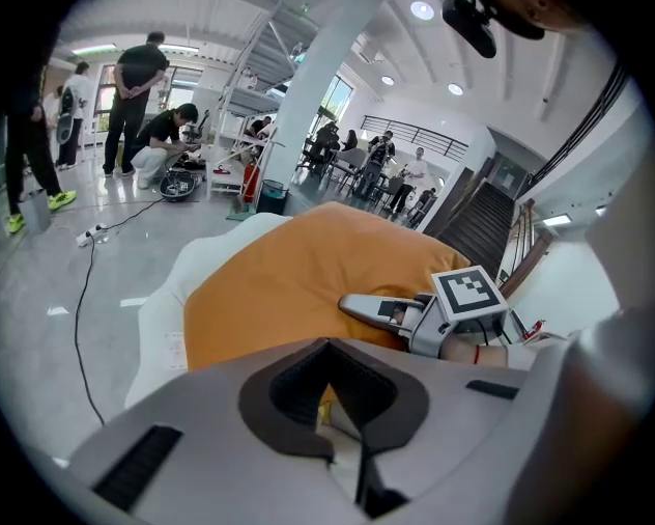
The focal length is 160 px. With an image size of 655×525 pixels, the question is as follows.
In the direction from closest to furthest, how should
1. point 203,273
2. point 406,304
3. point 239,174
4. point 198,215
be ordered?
point 406,304
point 203,273
point 198,215
point 239,174

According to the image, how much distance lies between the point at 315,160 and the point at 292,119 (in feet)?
7.30

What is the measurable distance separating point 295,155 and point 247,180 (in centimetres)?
46.8

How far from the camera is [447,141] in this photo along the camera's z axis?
417.1 cm

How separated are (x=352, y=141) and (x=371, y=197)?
1.65 metres

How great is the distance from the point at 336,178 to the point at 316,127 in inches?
149.82

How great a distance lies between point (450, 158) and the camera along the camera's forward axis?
4286 millimetres

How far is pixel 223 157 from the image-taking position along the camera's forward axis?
5.390 ft

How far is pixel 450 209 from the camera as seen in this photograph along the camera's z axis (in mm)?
1818

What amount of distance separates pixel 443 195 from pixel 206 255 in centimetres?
259.0

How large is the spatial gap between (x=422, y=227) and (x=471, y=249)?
1.02m

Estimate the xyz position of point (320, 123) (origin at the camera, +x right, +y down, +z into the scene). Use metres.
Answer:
(-0.278, -6.052, 5.513)

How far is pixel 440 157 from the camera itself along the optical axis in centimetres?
448.1

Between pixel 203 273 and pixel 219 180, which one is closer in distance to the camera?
pixel 203 273

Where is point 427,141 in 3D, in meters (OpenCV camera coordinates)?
(3.927, -4.736, 4.617)

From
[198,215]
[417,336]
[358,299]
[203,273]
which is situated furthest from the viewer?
[198,215]

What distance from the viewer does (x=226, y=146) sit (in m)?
1.63

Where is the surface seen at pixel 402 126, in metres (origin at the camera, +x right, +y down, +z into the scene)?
(3.163, -5.723, 4.960)

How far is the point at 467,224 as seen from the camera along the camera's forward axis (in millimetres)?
2396

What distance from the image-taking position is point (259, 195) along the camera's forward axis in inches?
46.03

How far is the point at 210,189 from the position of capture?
113.1 cm

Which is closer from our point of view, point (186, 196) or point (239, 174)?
point (186, 196)
